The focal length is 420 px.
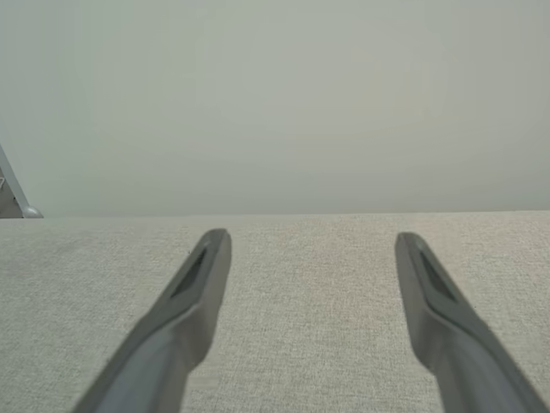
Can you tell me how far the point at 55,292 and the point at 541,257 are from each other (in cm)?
42.1

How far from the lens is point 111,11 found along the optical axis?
622 mm

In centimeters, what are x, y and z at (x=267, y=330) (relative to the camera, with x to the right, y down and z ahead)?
(-0.6, 8.8, 29.8)

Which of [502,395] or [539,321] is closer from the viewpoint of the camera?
[502,395]

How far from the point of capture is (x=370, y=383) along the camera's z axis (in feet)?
0.81

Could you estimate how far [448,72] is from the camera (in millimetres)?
537

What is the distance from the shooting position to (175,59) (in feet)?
2.07

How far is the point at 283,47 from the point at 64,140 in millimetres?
446

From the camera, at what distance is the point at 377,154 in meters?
0.62

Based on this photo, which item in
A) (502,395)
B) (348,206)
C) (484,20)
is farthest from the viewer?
(348,206)

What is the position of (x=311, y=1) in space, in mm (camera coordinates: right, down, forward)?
(47, -269, 541)

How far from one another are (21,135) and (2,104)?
0.06 meters

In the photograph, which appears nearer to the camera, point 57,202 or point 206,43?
point 206,43

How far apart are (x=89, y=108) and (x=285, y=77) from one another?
1.146 ft

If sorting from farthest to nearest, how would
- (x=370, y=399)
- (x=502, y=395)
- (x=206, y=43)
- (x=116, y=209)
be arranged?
(x=116, y=209)
(x=206, y=43)
(x=370, y=399)
(x=502, y=395)

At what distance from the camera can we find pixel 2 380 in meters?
0.29

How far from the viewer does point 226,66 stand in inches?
24.18

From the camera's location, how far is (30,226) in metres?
0.54

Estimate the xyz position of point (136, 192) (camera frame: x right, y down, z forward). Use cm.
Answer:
(-25.6, -2.6, 78.1)

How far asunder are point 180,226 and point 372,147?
1.007 feet

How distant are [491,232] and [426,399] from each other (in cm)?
21.0

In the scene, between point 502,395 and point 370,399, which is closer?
point 502,395

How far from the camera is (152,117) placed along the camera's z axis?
27.26 inches
